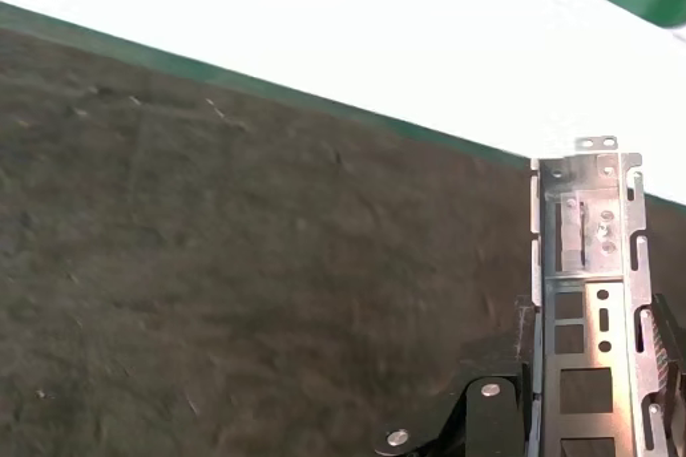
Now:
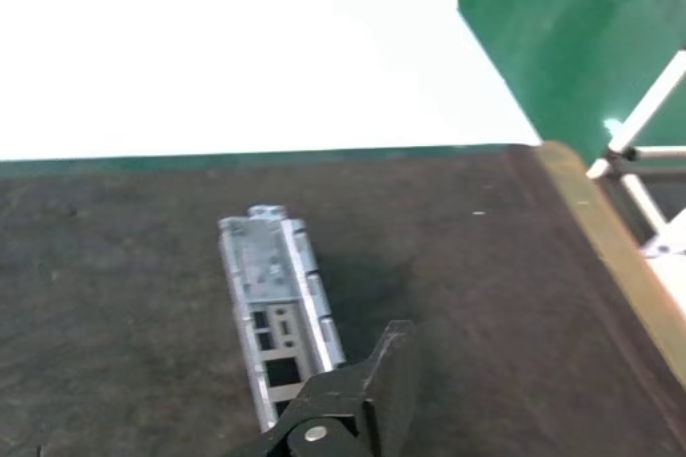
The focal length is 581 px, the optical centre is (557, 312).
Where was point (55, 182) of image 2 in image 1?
[334, 125]
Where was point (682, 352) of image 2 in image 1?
out of view
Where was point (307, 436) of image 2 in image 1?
on the gripper
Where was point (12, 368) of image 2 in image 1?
[226, 318]
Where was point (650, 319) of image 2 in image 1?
out of view
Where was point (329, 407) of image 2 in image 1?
on the gripper
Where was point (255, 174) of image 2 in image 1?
[521, 179]
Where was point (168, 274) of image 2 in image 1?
[408, 261]
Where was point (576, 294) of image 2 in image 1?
out of view
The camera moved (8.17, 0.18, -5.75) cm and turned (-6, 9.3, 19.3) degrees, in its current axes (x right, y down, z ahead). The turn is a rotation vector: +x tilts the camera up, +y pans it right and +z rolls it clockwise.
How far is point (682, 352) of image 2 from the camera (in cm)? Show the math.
Same point in image 1: out of view, so can't triangulate
Depth by eye: about 41.4 cm
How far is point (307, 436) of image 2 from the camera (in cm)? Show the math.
Same point in image 1: it moves with the camera, so can't triangulate
Depth by eye: about 10.5 cm
